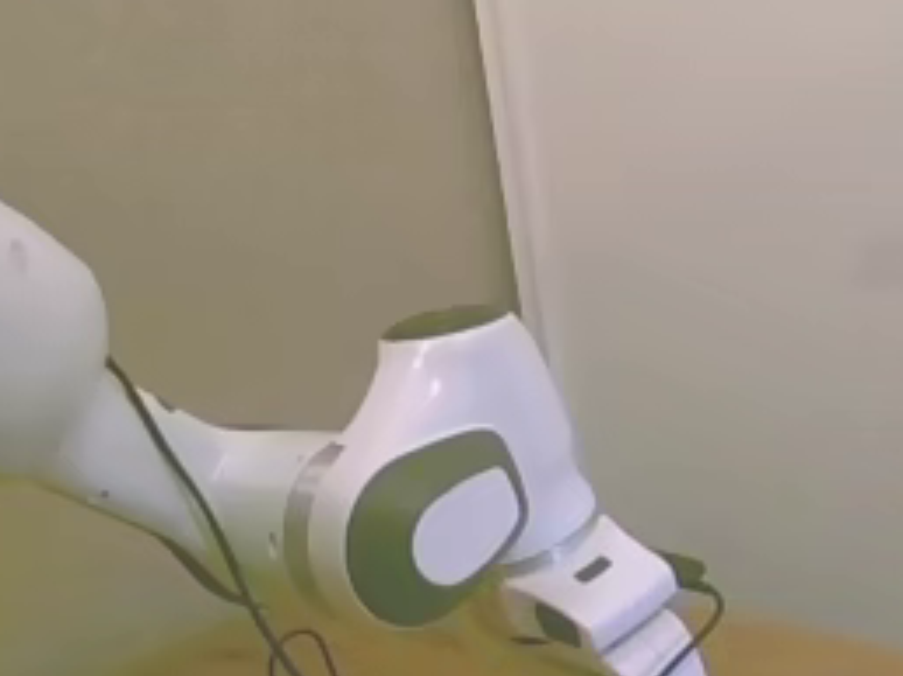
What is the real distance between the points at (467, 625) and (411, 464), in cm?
23.1
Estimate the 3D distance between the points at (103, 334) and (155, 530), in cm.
18.3
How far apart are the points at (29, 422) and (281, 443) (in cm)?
20.9
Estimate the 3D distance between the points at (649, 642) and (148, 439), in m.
0.27
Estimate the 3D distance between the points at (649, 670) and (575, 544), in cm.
7.8
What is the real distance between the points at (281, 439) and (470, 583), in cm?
13.5
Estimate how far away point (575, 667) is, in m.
0.77
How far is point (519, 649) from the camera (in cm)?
81.4
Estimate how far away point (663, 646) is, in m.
0.72
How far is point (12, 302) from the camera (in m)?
0.49
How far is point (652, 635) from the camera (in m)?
0.72
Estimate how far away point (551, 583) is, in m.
0.73
